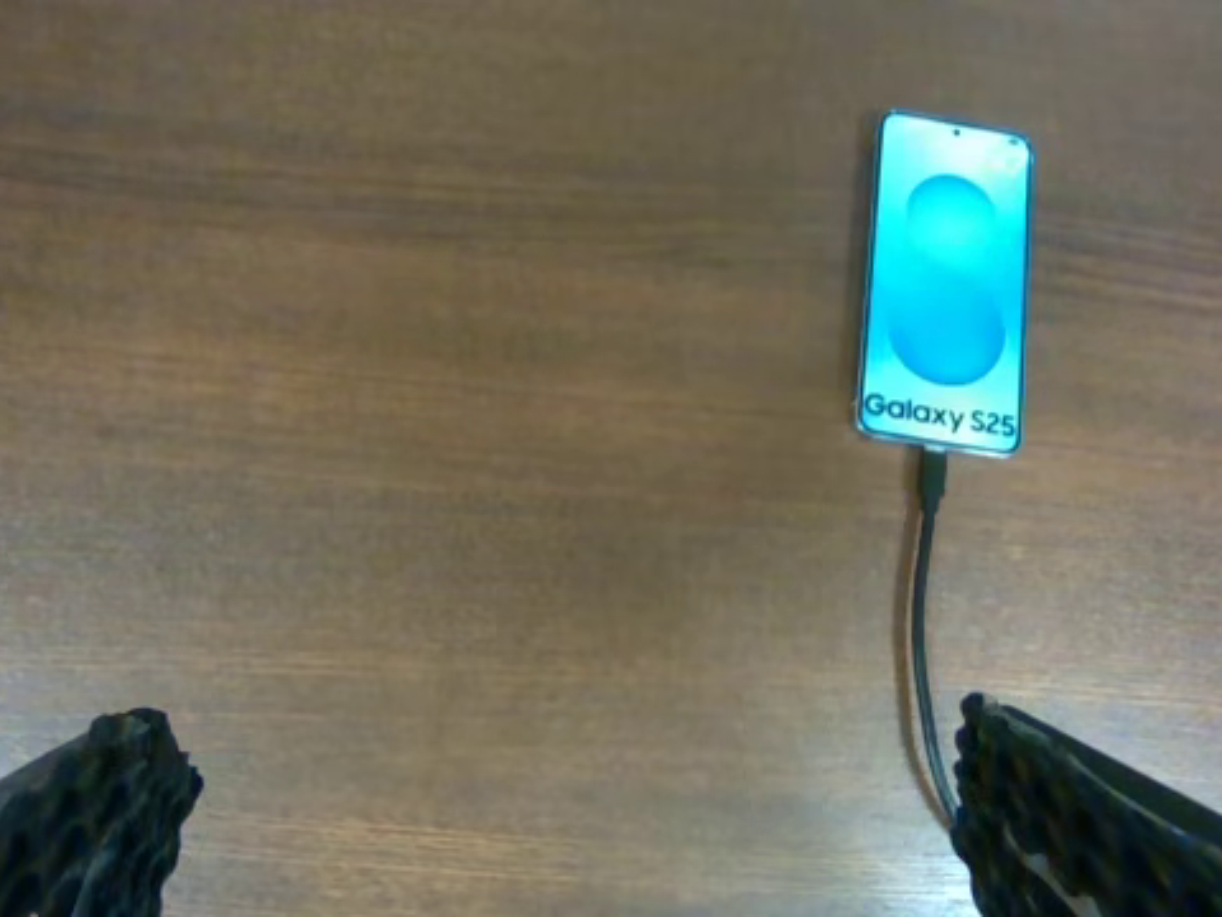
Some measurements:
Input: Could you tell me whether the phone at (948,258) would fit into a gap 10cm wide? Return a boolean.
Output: true
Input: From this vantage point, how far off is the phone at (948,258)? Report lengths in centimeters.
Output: roughly 34.7cm
